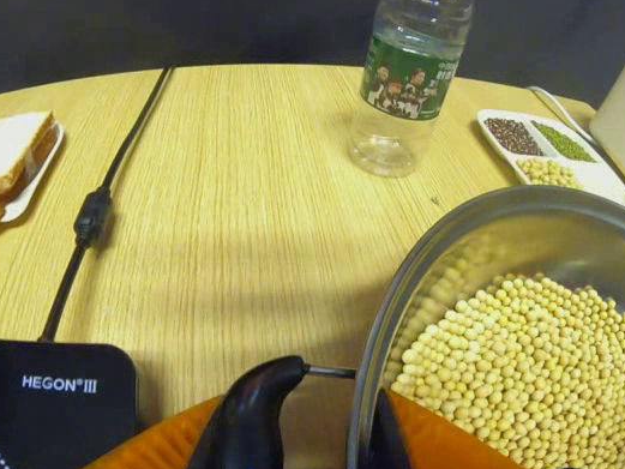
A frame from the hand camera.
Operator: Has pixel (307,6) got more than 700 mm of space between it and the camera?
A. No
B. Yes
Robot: A. No
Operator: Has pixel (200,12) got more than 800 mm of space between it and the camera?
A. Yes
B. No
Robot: B. No
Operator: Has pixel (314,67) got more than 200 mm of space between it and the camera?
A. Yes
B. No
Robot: A. Yes
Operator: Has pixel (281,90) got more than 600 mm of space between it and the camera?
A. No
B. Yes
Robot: A. No
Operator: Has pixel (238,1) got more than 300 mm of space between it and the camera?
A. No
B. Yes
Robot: B. Yes
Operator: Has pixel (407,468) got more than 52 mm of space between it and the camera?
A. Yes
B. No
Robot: A. Yes
